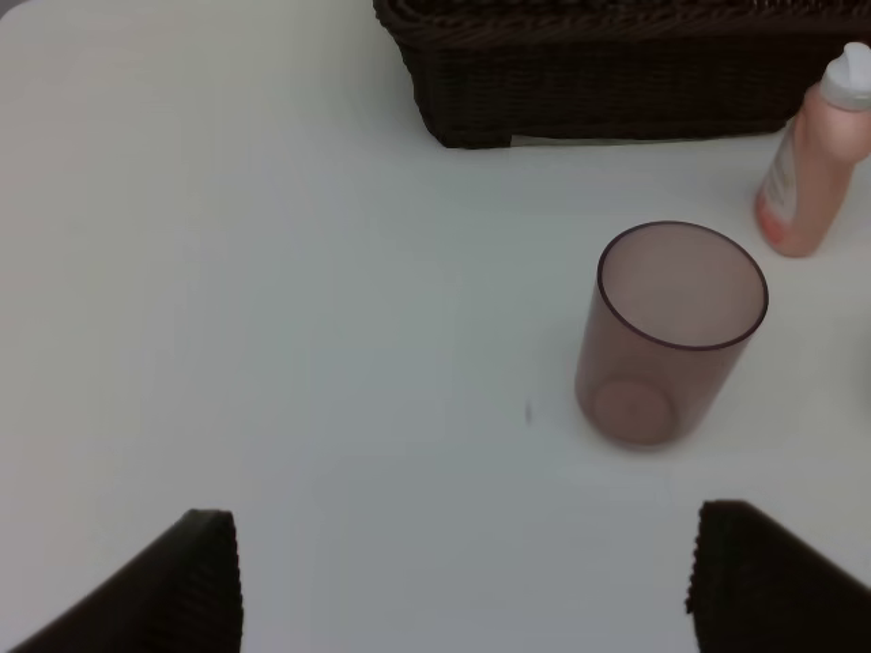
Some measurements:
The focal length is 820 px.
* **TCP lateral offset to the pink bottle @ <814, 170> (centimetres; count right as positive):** 19.1
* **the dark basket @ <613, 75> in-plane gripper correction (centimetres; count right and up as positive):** 9.7, 2.4
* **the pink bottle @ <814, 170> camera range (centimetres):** 43.2
